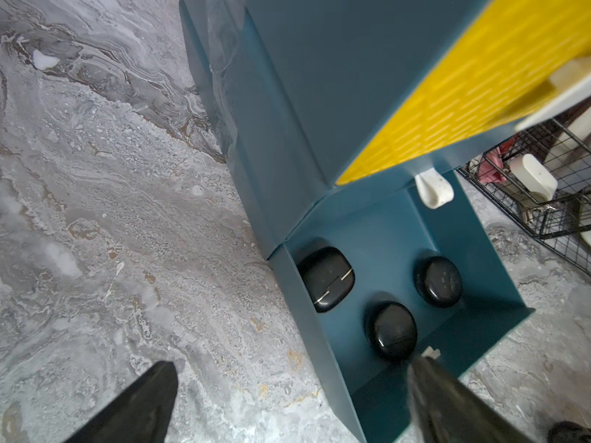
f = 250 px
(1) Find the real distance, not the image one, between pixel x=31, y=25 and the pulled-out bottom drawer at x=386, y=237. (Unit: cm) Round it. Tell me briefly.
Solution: Close to 40 cm.
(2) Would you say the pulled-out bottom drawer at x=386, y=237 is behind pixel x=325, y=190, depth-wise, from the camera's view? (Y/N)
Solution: Y.
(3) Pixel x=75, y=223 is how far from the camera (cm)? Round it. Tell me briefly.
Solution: Maybe 20 cm.
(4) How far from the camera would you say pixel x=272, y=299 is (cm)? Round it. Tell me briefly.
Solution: 22 cm or so.
